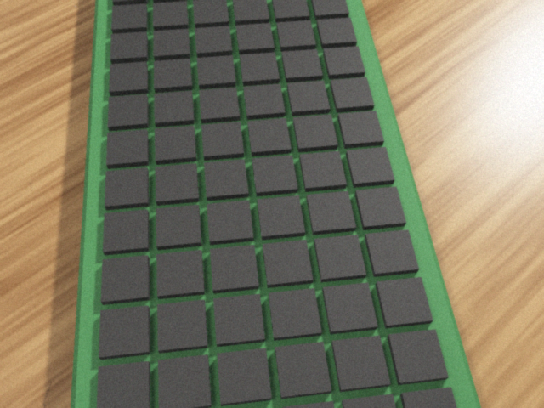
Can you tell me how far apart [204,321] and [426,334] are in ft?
0.243

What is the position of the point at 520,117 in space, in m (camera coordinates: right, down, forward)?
(0.113, -0.039, 0.260)

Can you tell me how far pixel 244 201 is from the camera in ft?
0.706

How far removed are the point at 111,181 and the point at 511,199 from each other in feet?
0.532

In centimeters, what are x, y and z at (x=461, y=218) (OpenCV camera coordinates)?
(7.7, 0.6, 23.2)

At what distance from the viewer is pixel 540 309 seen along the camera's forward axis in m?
0.213

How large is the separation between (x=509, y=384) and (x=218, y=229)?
0.116 m

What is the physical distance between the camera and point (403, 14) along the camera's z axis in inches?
11.60

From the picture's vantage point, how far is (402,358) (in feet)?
0.609

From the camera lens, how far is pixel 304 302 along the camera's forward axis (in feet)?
0.640

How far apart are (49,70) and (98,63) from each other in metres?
0.032

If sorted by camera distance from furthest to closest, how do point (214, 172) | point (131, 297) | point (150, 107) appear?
1. point (150, 107)
2. point (214, 172)
3. point (131, 297)

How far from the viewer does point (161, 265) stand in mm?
201

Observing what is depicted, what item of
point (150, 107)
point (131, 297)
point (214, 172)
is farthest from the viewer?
point (150, 107)

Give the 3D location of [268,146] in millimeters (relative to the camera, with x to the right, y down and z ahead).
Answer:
(-2, -23, 229)

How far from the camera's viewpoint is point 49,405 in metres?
0.193

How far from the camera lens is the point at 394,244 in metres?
0.207

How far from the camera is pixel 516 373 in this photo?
20.0 centimetres

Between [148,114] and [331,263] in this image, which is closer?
[331,263]

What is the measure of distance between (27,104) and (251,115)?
0.347ft

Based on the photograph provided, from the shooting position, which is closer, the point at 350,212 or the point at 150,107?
the point at 350,212

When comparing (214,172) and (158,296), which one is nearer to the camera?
(158,296)

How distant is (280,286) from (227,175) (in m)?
0.049
